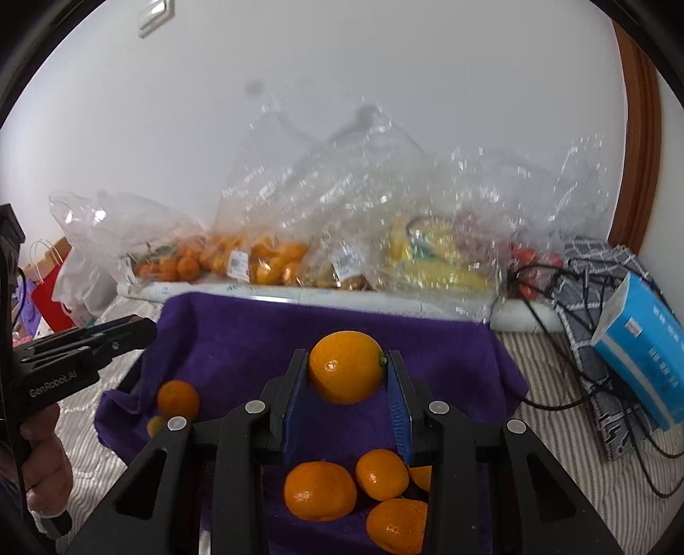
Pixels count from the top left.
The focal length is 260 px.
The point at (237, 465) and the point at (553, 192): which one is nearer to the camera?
The point at (237, 465).
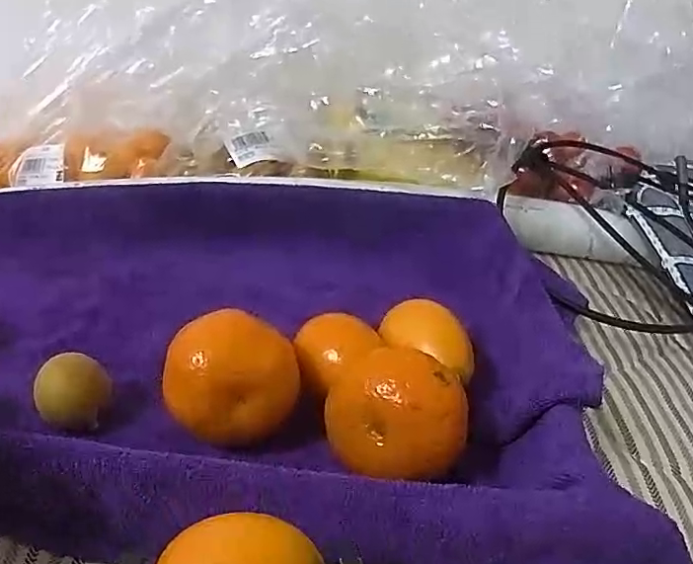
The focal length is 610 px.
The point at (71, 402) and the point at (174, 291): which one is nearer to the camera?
The point at (71, 402).
